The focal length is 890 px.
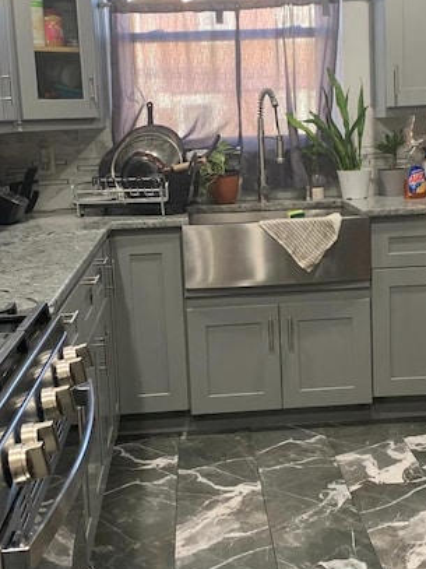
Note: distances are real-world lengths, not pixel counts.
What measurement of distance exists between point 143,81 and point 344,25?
3.15 ft

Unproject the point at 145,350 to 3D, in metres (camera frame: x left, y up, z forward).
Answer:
(0.26, -0.26, 3.56)

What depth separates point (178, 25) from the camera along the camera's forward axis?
400 centimetres

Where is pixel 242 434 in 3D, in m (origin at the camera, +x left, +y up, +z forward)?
(-0.12, -0.61, 3.63)

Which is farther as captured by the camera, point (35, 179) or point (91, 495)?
point (35, 179)

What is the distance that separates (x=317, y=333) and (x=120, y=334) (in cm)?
79

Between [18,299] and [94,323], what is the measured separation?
0.84 m

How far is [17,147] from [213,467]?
1.76 metres

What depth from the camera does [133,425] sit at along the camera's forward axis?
3.68 m

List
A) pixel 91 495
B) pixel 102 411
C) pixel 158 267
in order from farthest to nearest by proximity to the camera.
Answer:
pixel 158 267 > pixel 102 411 > pixel 91 495

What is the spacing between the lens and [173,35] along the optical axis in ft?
13.2

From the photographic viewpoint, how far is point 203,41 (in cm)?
401

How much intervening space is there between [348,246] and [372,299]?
25 cm

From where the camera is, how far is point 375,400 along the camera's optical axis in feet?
12.0

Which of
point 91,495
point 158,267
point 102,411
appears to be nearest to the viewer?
point 91,495

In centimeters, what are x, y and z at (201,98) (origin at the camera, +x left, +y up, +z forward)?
(5, 85, 405)

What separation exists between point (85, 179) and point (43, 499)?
286 cm

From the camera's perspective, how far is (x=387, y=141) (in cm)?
404

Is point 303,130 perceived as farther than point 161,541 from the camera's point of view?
Yes

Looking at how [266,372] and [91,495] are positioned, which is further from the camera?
[266,372]

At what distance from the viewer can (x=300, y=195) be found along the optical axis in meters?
4.07

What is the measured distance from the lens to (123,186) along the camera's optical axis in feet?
12.1

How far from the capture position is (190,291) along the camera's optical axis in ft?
11.5
